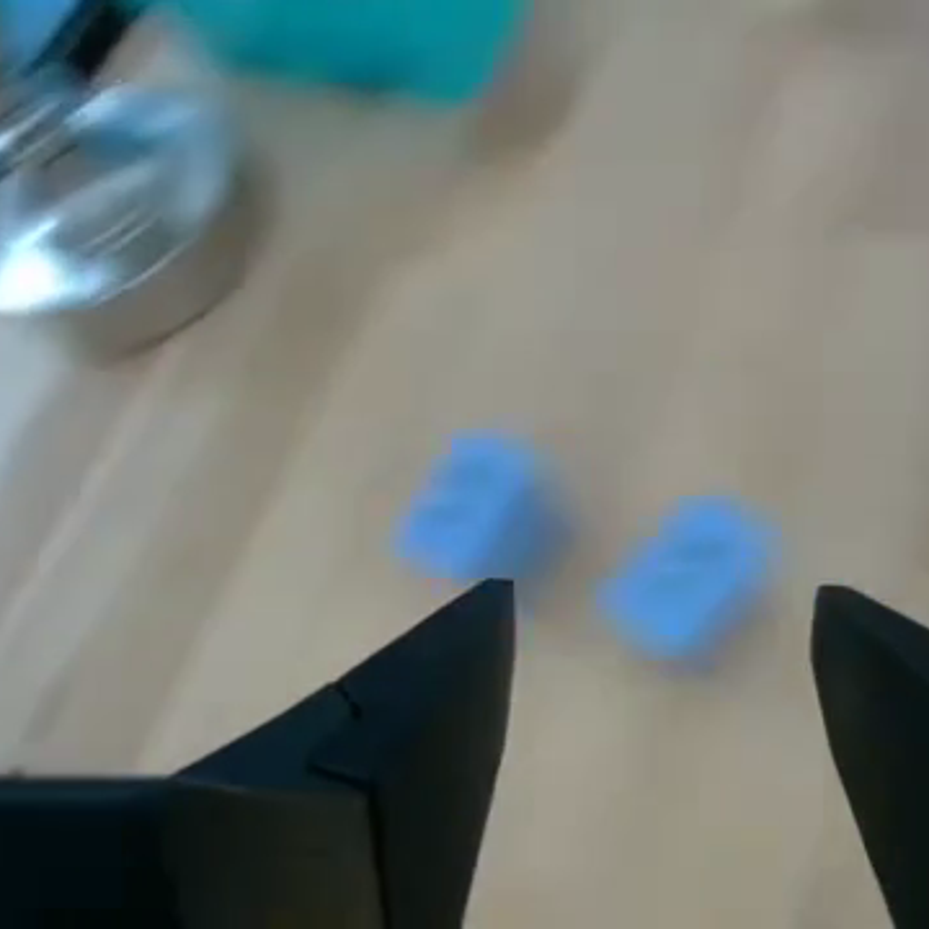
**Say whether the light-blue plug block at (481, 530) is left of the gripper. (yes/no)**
yes

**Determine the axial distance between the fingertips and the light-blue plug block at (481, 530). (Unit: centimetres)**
About 13.8cm, forward only.

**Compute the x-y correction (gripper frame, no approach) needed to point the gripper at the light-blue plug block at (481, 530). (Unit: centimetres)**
Move the gripper 4.2cm left and 4.8cm down.

